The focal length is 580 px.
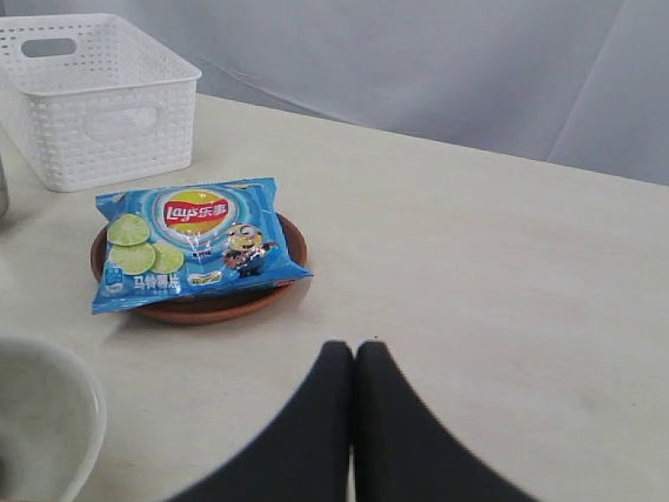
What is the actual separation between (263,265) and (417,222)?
197 mm

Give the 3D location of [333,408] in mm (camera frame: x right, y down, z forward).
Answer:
(0, 24, 90)

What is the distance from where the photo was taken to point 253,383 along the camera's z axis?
13.89 inches

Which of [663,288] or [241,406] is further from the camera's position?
[663,288]

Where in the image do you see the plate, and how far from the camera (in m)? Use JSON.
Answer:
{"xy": [213, 309], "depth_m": 0.385}

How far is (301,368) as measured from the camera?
36.8cm

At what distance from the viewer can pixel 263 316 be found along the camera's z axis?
0.40 meters

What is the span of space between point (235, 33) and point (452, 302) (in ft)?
2.27

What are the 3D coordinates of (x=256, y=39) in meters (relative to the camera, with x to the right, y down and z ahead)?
(-0.126, -0.345, 0.944)

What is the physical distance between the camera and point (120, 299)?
1.168 feet

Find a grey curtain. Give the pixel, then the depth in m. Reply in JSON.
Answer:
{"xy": [434, 49], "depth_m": 0.858}

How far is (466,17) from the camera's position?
2.676ft

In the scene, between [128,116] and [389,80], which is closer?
[128,116]

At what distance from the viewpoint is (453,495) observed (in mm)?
66

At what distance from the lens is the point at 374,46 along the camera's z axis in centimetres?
89.0

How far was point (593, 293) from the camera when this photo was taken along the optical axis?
46.9 centimetres

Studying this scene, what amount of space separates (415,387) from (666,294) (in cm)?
25.6

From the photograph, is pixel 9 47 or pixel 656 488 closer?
pixel 656 488

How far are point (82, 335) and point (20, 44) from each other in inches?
14.86
